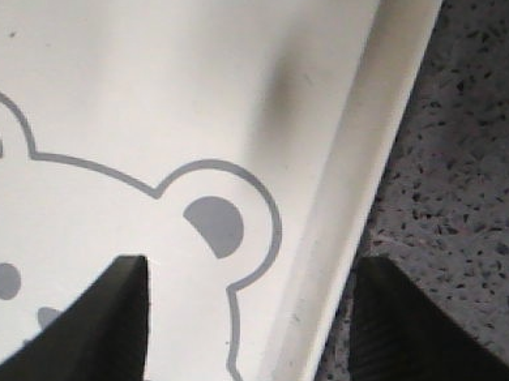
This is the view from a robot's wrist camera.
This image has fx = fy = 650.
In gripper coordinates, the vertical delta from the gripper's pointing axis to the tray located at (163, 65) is 2.9 centimeters up.
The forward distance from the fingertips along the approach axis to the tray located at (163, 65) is 6.0 centimeters.
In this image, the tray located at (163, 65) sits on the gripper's left.
